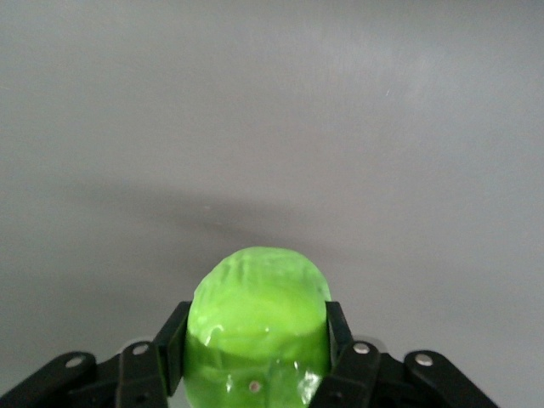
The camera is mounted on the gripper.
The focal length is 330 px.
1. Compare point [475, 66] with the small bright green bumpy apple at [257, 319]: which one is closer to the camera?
small bright green bumpy apple at [257, 319]
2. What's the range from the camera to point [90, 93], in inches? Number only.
15.3
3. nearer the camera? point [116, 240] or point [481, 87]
point [481, 87]
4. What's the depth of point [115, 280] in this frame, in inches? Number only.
17.5
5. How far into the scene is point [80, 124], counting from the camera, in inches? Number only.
15.6
